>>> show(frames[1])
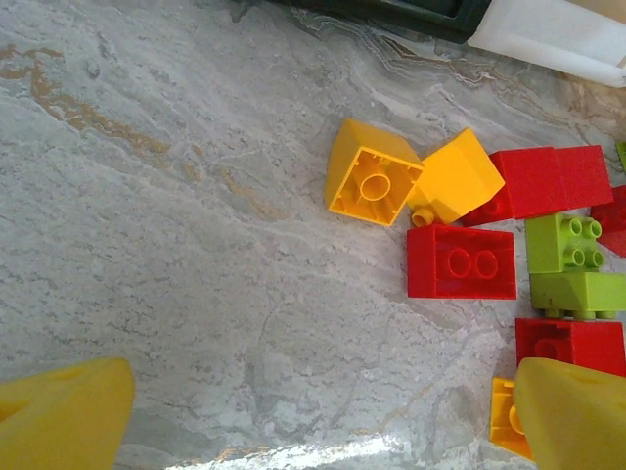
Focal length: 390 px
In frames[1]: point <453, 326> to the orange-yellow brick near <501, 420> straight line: 5 centimetres
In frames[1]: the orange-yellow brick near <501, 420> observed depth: 19 centimetres
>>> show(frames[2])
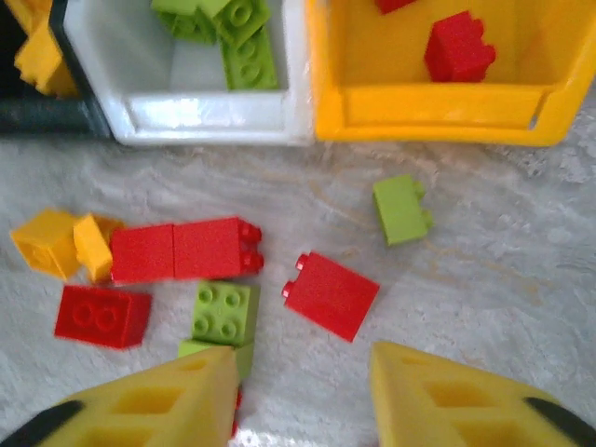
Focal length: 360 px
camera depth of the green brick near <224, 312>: 20 centimetres
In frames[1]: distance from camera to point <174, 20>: 16 centimetres
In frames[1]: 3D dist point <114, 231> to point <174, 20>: 9 centimetres
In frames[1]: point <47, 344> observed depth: 13 centimetres
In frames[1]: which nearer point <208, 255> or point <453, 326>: point <208, 255>
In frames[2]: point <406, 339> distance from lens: 20 centimetres
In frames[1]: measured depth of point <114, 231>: 14 centimetres
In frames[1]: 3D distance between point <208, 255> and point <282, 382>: 6 centimetres
